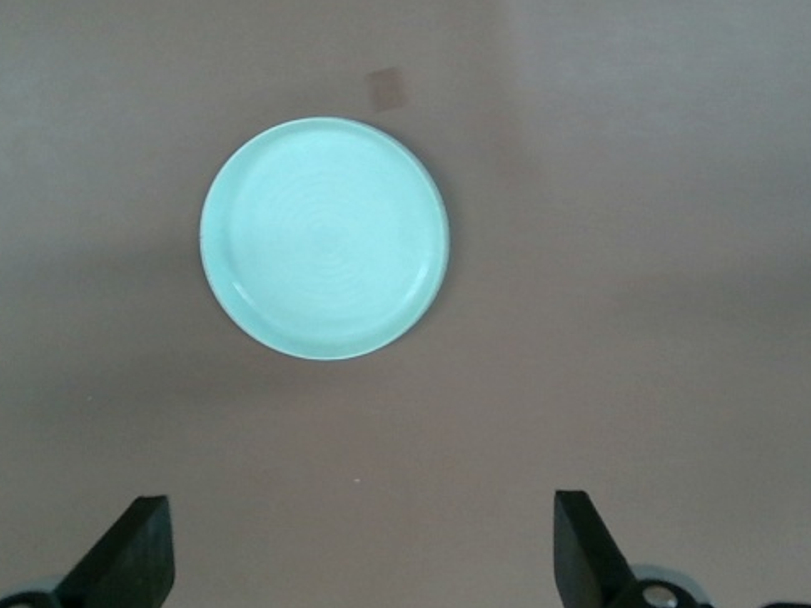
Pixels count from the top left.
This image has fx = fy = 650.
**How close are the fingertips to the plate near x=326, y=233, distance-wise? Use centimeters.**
Approx. 35.3 cm.

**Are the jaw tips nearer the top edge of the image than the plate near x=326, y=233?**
No.

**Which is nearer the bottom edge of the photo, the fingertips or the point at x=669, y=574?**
The point at x=669, y=574.

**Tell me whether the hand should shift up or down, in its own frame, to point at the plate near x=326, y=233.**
Up.

